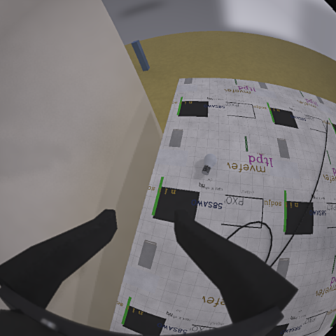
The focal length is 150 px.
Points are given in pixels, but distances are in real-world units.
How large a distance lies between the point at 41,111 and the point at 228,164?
36.4cm

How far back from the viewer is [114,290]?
431 millimetres

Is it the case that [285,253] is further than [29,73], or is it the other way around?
[285,253]

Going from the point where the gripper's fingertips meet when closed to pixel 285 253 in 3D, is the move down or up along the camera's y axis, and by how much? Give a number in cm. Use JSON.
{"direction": "down", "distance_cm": 10.8}

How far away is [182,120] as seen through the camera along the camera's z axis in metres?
0.348

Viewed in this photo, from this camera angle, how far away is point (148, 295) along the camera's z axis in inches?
7.54

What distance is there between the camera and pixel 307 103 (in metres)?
0.289

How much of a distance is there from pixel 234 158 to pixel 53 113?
0.363 meters

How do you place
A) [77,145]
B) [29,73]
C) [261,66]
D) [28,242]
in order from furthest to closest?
[261,66] > [77,145] > [28,242] > [29,73]

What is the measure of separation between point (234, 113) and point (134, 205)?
47.3 centimetres

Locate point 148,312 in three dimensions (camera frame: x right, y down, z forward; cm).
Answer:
(-2.8, 26.2, 17.4)

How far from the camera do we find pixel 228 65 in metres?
1.605

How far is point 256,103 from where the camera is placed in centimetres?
32.6

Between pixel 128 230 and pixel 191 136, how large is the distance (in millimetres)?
426

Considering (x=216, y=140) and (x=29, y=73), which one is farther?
(x=216, y=140)

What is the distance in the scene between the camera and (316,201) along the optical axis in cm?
18.8

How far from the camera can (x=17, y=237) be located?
13.5 centimetres

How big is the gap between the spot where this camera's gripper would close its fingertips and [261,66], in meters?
2.472

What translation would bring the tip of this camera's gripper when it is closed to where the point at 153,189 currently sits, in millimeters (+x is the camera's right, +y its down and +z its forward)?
(-11, 1, 179)

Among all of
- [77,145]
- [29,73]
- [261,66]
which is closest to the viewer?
[29,73]

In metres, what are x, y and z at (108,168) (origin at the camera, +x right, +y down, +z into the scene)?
(-0.166, 0.001, 0.387)

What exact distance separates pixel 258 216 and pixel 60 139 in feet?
1.295

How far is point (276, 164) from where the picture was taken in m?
0.246

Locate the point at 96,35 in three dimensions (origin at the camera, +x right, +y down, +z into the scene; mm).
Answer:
(-176, -344, 237)

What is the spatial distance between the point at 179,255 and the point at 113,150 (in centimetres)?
32.5

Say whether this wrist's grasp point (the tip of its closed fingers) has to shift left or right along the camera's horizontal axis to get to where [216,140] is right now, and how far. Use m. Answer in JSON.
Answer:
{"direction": "right", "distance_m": 0.121}
